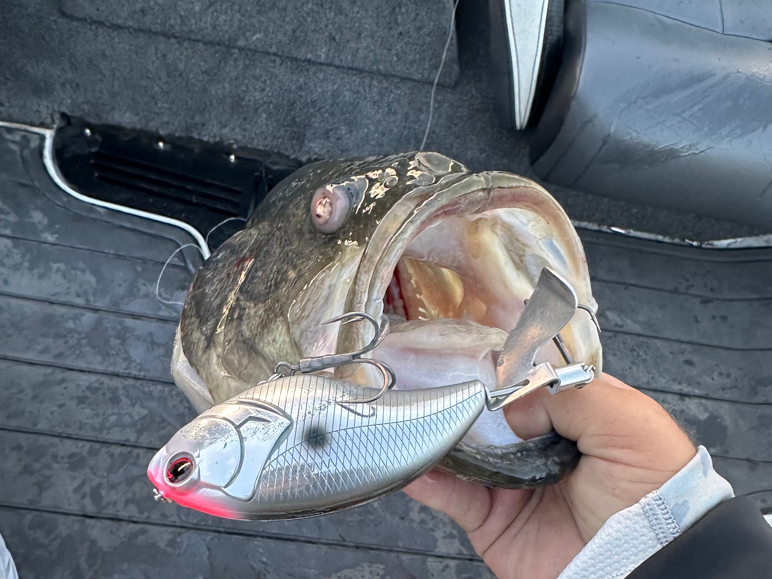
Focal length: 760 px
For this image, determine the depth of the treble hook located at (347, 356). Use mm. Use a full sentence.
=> From the lens, the treble hook located at (347, 356) is about 230 millimeters away.
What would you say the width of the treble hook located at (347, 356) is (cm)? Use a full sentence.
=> The breadth of the treble hook located at (347, 356) is about 2.7 centimeters.
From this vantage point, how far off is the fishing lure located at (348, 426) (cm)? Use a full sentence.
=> The range from the camera to the fishing lure located at (348, 426) is 21.8 centimeters.
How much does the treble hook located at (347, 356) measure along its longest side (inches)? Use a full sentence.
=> The longest visible dimension of the treble hook located at (347, 356) is 1.5 inches.
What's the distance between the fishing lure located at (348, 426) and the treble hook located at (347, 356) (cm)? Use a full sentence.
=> Between the fishing lure located at (348, 426) and the treble hook located at (347, 356), the distance is 2.2 centimeters.
